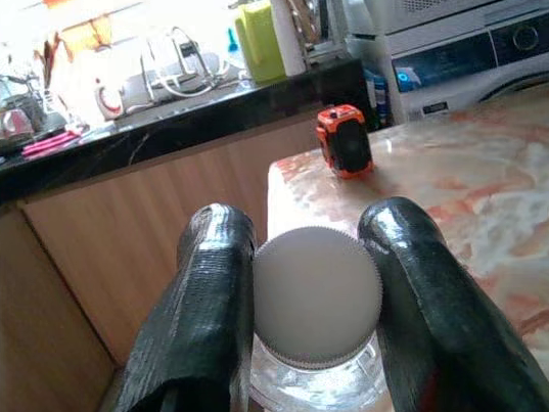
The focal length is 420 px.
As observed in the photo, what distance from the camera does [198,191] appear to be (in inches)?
46.22

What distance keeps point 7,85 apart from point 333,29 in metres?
1.157

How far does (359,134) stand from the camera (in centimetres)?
59.9

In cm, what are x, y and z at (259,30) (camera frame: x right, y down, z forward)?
(-4.0, -45.1, 105.6)

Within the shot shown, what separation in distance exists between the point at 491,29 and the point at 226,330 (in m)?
1.011

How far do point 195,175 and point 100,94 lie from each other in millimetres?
622

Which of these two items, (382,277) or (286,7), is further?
(286,7)

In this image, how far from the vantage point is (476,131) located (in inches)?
24.92

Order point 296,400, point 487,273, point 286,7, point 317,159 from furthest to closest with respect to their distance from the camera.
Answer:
point 286,7 > point 317,159 > point 487,273 > point 296,400

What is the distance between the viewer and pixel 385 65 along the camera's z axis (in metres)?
0.975

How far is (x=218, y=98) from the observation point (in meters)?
1.131

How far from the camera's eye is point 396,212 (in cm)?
9.1

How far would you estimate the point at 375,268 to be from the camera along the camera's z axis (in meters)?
0.084

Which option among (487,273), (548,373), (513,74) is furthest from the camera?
(513,74)

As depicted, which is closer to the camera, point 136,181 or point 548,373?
point 548,373

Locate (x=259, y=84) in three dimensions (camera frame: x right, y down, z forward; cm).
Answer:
(-4.3, -33.2, 112.7)

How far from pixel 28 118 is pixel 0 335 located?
772 millimetres

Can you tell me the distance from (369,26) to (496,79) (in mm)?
342

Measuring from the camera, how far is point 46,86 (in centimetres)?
146.1

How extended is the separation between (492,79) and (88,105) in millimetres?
1343

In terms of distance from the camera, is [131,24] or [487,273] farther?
[131,24]

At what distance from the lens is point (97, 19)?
57.30 inches

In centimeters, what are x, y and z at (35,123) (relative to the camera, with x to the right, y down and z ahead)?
(-84.6, -29.3, 146.1)
